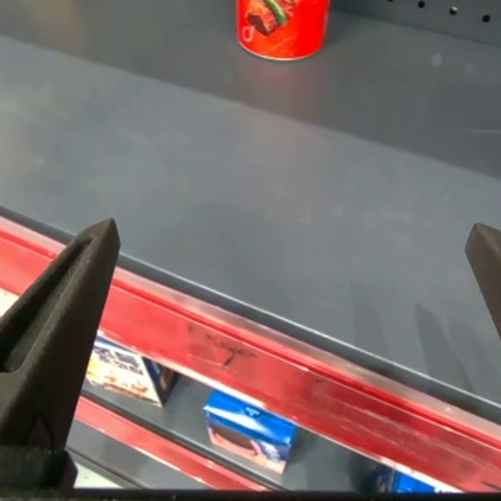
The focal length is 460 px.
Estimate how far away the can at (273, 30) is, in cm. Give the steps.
Actual size ~ 6.6 cm
Edges: (238, 30), (324, 30)
Apparent size = 324 - 238 = 86 px
Depth = focal length * actual size / apparent size = 460 * 6.6 / 86 = 35.3 cm
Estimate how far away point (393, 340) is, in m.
0.21
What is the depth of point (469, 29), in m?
0.39
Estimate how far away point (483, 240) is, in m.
0.11
